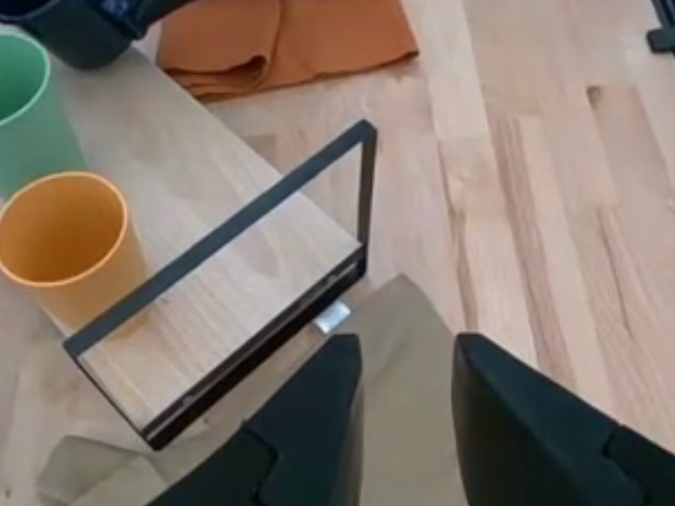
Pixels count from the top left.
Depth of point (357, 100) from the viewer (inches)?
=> 26.9 in
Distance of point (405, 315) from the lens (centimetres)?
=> 56.2 cm
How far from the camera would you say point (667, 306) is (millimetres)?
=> 561 mm
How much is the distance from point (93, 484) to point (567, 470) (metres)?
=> 0.466 m
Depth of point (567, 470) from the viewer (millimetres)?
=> 65 mm
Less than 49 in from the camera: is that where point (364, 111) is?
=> Yep
